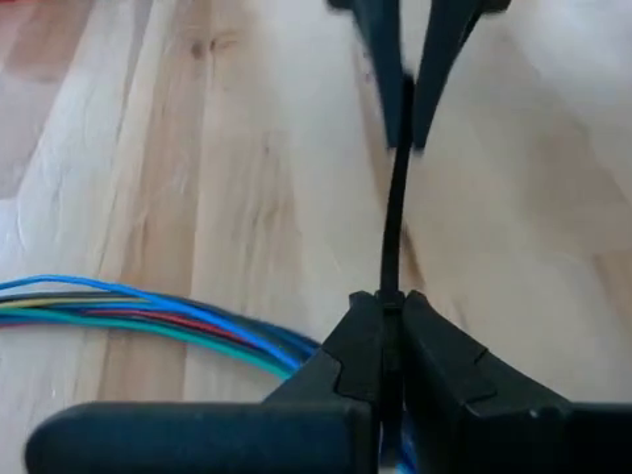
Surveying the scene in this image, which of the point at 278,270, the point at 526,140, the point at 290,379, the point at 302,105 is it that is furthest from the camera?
the point at 302,105

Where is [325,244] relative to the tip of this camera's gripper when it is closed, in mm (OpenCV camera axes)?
(-14, -17, 63)

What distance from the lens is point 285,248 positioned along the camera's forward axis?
17.3 cm

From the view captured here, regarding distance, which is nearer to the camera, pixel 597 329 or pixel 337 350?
pixel 337 350

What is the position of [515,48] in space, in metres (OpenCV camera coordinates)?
(0.112, -0.106, 0.231)

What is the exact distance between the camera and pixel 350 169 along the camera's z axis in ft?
0.63

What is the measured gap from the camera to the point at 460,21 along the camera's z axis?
13.4 centimetres

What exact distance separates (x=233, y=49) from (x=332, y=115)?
3.55 inches

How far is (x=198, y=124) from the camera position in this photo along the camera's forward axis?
0.23 metres

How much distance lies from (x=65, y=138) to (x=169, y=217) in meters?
0.09

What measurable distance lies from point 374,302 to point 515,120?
5.77 inches

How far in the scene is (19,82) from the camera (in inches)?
10.53

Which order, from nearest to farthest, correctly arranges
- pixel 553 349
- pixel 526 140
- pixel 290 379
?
pixel 290 379 < pixel 553 349 < pixel 526 140

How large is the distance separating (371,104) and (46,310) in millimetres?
169

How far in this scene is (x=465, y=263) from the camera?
0.517 feet

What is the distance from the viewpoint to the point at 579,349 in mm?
134

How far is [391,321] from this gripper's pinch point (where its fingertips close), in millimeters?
19

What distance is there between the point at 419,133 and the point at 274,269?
0.07 metres

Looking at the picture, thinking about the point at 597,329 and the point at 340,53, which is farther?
the point at 340,53

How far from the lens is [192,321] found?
15.6cm

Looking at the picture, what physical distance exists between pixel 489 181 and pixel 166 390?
5.89 inches

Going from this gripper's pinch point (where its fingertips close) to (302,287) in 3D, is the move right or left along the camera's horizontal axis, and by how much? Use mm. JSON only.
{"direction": "left", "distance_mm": 23}

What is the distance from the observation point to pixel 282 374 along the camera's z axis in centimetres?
14.0

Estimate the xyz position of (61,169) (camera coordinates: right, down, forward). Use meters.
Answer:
(-0.125, -0.033, 0.217)

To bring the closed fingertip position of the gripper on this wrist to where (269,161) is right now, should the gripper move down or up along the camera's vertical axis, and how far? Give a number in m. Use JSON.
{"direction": "up", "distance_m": 0.055}

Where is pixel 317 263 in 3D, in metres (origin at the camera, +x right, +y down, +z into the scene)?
(0.001, 0.011, 0.166)

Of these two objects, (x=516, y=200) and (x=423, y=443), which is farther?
(x=516, y=200)
